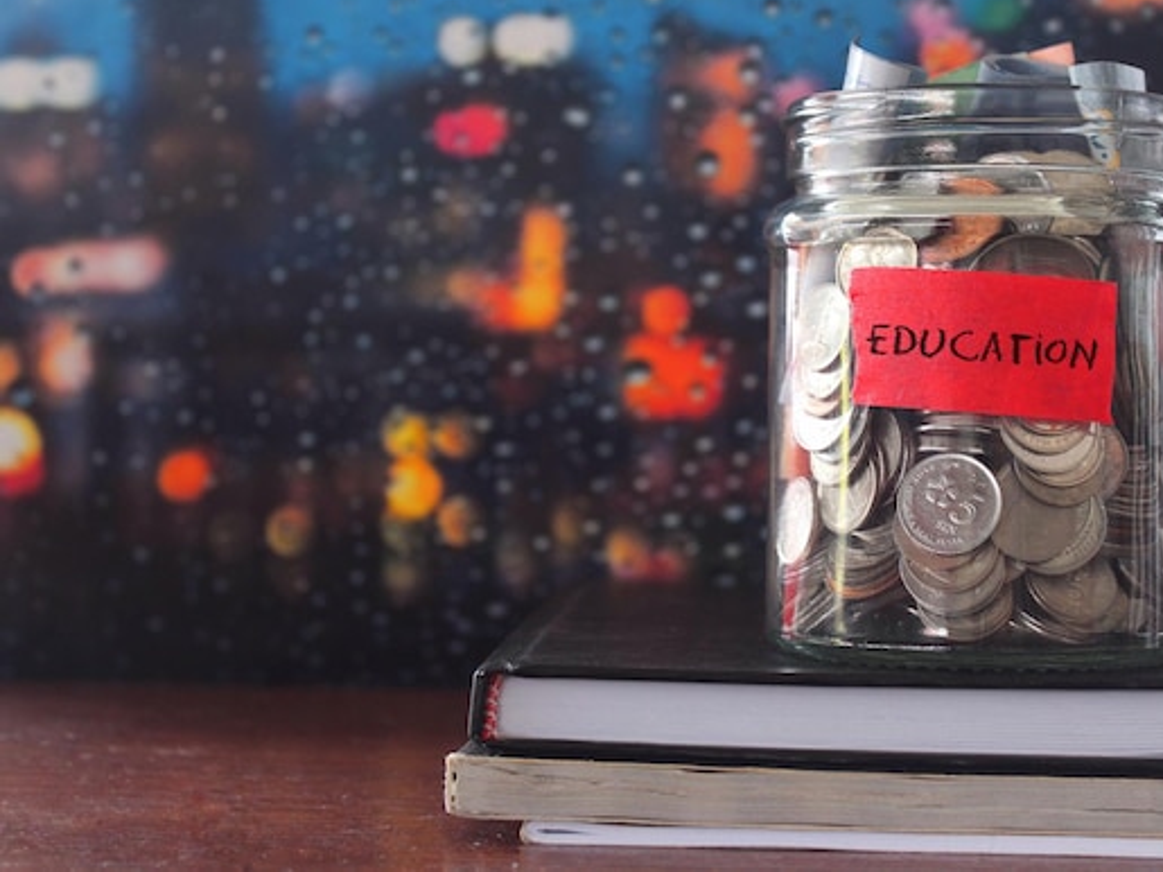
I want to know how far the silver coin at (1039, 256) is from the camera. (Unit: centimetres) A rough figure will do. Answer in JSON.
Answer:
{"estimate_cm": 59}
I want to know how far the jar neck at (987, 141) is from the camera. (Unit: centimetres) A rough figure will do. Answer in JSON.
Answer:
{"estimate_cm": 61}
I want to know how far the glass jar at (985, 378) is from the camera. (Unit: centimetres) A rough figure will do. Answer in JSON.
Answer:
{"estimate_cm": 59}
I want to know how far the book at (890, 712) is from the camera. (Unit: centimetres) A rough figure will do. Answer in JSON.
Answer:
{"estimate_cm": 57}
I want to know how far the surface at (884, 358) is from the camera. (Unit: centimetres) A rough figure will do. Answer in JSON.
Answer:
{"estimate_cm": 59}
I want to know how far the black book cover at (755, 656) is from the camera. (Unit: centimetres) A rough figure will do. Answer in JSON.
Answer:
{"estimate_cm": 60}
